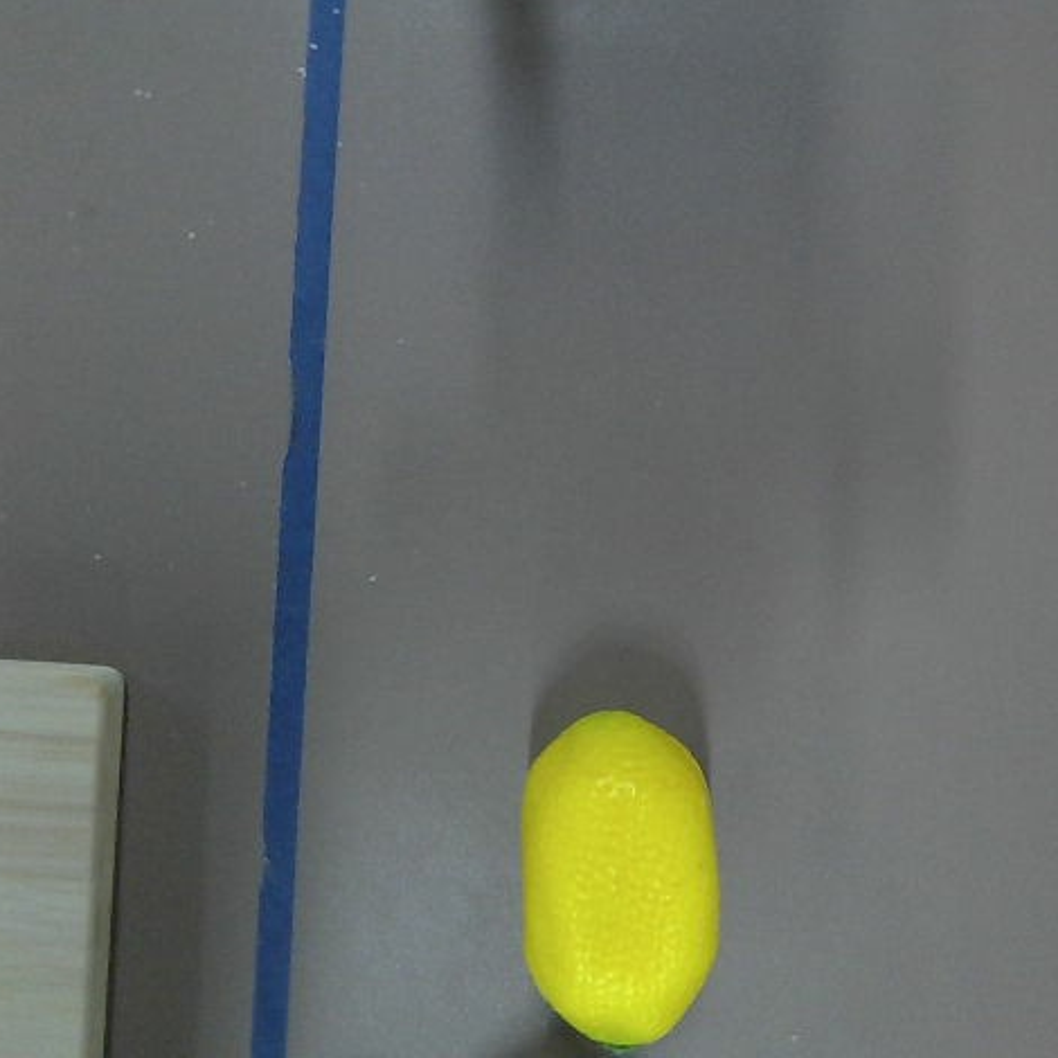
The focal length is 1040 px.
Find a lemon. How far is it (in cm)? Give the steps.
Position in the image: (620, 881)
Edges: (523, 880), (719, 880)
Span in pixels = 719 - 523 = 196 px
Real span ≈ 5.0 cm
Distance from the camera = focal length * real span / span in pixels = 1040 * 5.0 / 196 = 26.5 cm
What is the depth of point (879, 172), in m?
0.302
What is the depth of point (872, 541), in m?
0.303
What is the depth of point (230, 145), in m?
0.293
